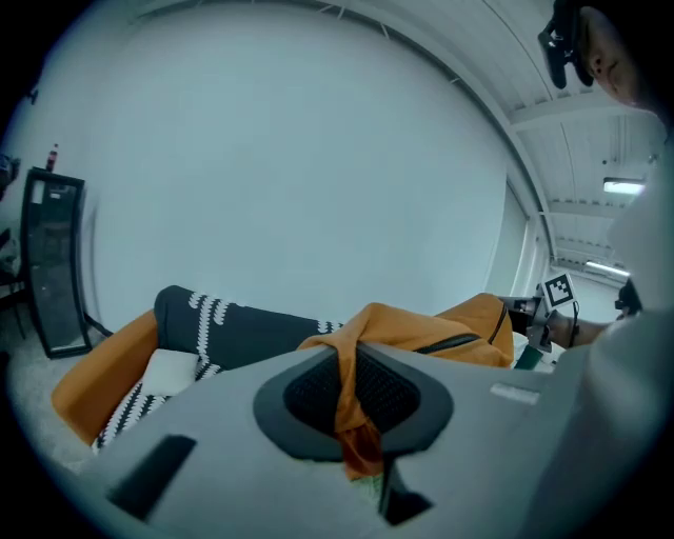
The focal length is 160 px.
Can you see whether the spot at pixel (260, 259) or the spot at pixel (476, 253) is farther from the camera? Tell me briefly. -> The spot at pixel (476, 253) is more distant.
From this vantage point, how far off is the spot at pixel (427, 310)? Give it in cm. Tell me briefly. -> The spot at pixel (427, 310) sits about 97.2 cm away.
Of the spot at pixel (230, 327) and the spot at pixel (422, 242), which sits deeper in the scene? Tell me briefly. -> The spot at pixel (422, 242) is farther.
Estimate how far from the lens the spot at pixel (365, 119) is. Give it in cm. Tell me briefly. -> It's roughly 63.5 cm from the lens.
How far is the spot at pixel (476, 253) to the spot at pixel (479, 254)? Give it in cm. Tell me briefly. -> 5.3 cm or so.
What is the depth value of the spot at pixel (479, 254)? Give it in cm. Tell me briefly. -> Somewhere near 103.9 cm.
